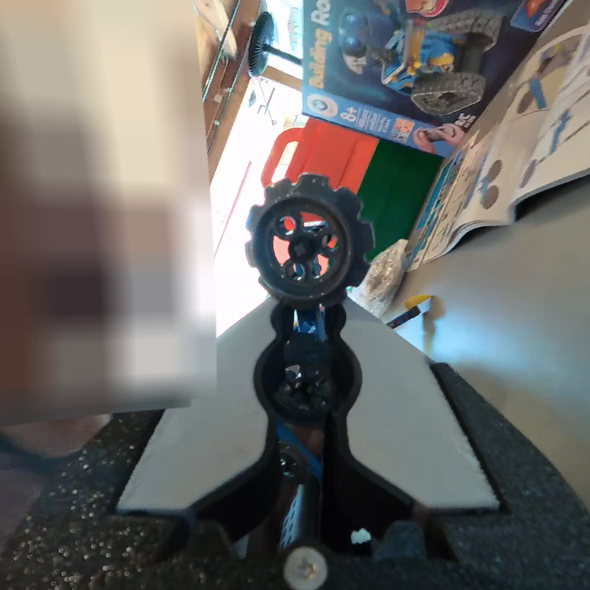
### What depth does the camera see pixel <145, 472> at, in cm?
Somewhere near 6.7 centimeters.

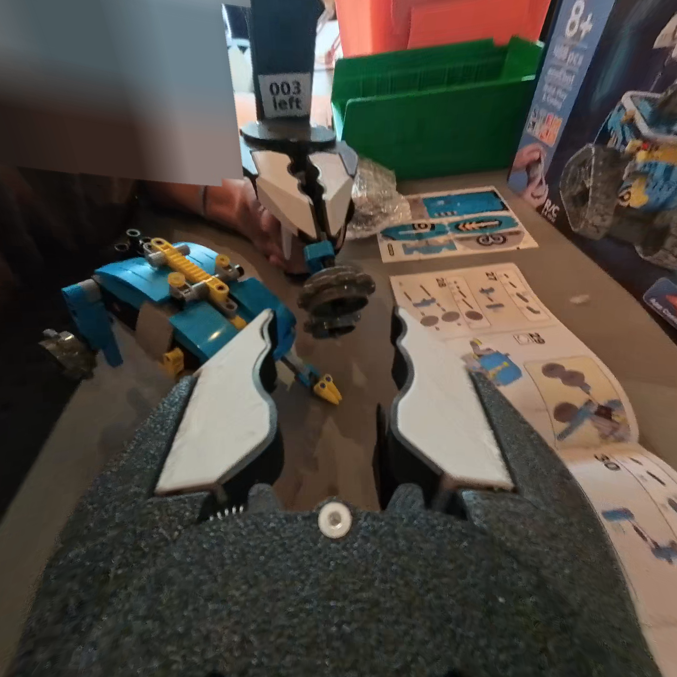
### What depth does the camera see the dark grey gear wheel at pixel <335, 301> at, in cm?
Somewhere near 13.4 centimeters.

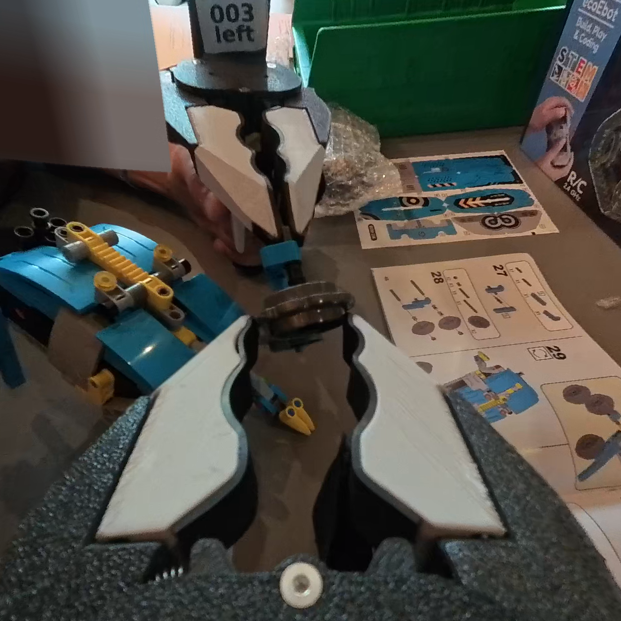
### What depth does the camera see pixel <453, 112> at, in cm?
Somewhere near 41.1 centimeters.

